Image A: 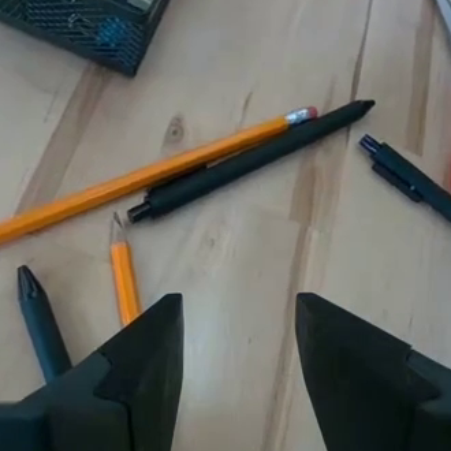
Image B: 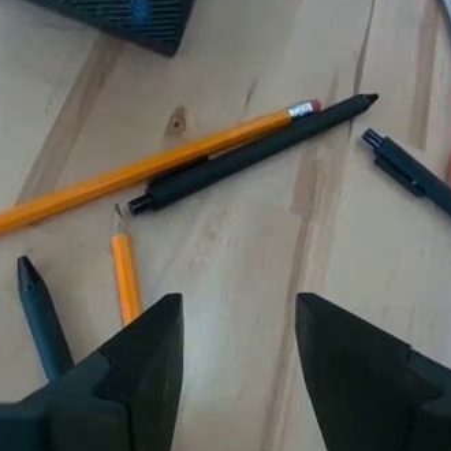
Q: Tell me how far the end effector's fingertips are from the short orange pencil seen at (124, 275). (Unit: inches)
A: 2.7 inches
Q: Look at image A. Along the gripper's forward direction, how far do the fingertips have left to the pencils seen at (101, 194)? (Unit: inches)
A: 2.9 inches
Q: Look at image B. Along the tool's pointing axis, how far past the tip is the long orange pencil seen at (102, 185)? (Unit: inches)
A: 2.9 inches
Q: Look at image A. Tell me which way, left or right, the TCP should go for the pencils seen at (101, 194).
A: left
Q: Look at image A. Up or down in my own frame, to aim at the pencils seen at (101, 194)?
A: up
